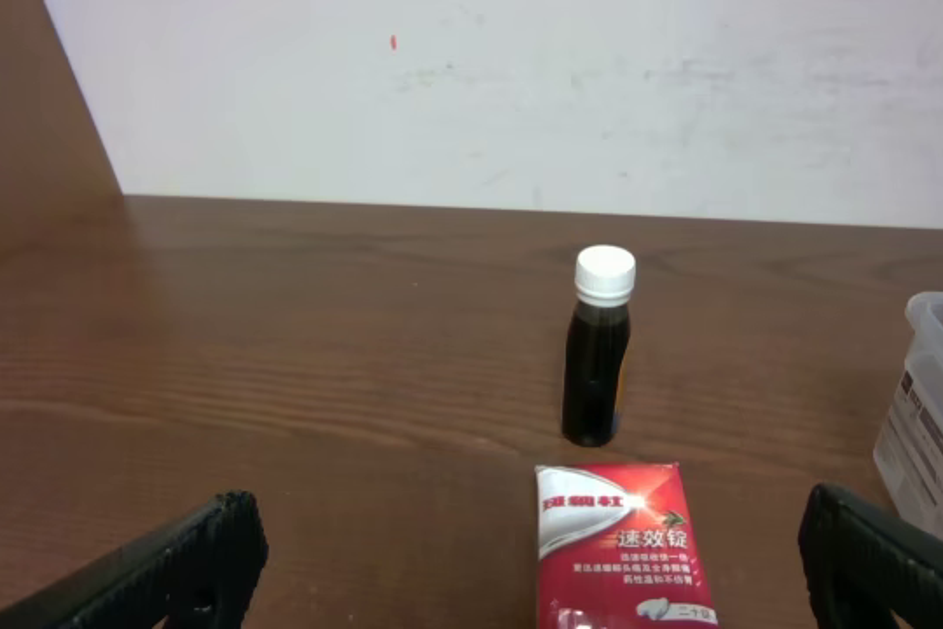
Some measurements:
> Quick check: is the white cap near <606, 262> more than 70 millimetres wide?
No
> with the red packet as reference, is the white cap near <606, 262> up or down in the image
Up
